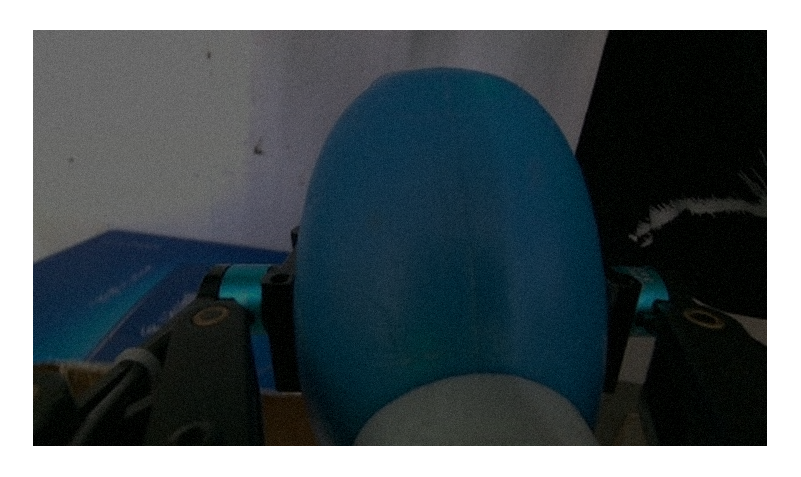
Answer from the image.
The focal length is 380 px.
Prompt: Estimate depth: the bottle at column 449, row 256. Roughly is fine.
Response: Somewhere near 6 cm.

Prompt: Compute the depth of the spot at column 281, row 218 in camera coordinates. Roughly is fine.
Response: Somewhere near 33 cm.

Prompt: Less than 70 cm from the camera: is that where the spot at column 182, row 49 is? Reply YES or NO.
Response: YES

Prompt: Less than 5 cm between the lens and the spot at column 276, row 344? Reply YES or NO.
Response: NO

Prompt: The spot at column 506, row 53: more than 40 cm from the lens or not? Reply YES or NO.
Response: NO

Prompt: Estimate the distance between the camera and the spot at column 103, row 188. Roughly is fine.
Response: 32 cm or so.

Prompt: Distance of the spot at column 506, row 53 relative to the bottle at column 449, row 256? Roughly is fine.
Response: The distance is about 27 cm.

